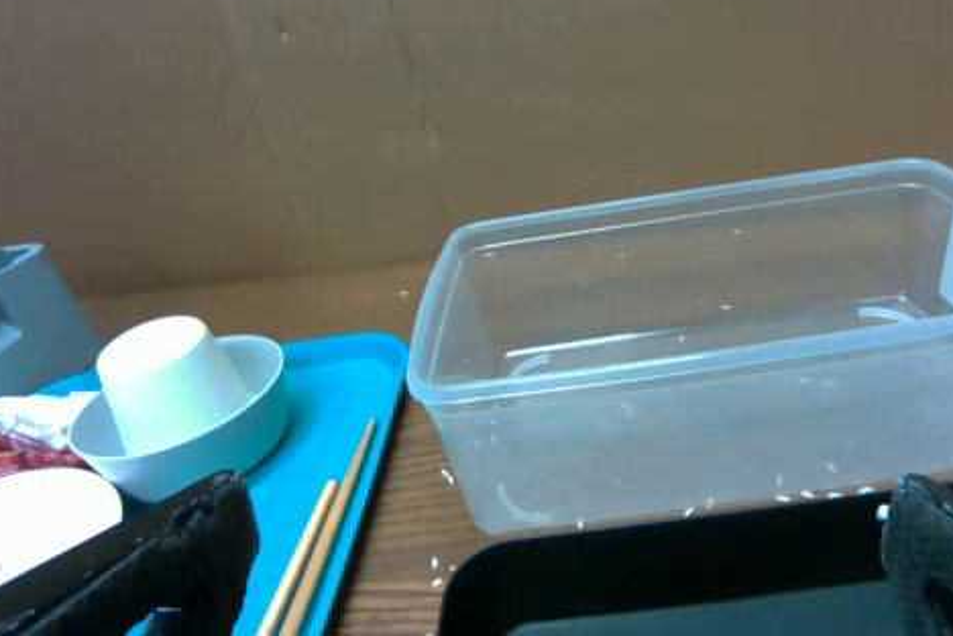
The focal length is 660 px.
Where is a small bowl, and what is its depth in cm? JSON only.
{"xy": [153, 473], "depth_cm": 35.1}
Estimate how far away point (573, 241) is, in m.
0.430
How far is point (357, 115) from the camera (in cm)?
59.2
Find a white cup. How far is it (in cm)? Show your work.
Location: (172, 384)
Opposite edges: (139, 327), (193, 434)
Size in the image = √((193 − 139)² + (434 − 327)²) = 120 px
Actual size ≈ 7.1 cm
Depth = focal length × actual size ÷ size in the image = 660 × 7.1 ÷ 120 = 39.0 cm
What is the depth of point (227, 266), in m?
0.674
